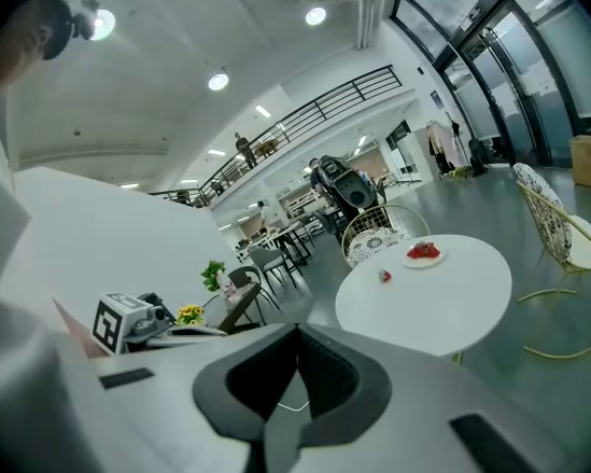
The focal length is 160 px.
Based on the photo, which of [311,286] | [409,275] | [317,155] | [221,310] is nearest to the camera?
[409,275]

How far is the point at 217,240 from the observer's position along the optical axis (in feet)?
12.28

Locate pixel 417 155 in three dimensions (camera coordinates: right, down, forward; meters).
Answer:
(3.639, -2.504, 3.974)

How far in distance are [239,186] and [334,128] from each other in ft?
11.21

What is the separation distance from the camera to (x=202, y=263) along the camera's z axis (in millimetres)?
2916

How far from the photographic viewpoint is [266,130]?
4683 mm

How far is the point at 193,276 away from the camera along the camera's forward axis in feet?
8.29

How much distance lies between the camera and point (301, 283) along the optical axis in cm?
246.2

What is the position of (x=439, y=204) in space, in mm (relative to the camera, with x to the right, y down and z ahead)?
(2617, -631, 2358)

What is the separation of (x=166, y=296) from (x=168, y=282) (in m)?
0.24

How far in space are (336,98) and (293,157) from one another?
2198 millimetres

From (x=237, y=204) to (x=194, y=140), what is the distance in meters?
2.65

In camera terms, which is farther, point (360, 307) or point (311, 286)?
point (311, 286)

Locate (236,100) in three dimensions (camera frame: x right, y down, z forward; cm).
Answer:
(-174.8, -401.1, 392.2)

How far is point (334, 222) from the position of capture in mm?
2346

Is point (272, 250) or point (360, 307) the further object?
point (272, 250)

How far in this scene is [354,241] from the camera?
3.560 feet

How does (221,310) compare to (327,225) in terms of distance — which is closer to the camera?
(221,310)

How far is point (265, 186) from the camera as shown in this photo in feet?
16.32

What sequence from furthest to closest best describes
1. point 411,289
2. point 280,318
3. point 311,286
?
point 311,286, point 280,318, point 411,289

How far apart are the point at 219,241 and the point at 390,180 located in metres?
5.67

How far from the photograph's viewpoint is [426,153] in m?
3.55

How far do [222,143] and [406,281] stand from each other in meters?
6.39
